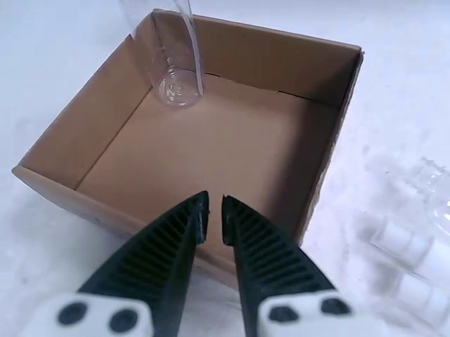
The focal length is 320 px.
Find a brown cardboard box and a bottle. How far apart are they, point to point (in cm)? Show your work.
Brown cardboard box: pixel (119, 158), depth ≈ 24.6 cm
Bottle: pixel (425, 255), depth ≈ 18.1 cm
Difference in the image plane ≈ 20.5 cm
Depth difference = 24.6 − 18.1 = 6.5 cm
Distance = √(difference in the image plane² + depth difference²) = √(20.5² + 6.5²) = 21.5 cm
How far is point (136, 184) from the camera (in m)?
0.232
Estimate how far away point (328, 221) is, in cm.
20.5
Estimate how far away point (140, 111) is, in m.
0.270
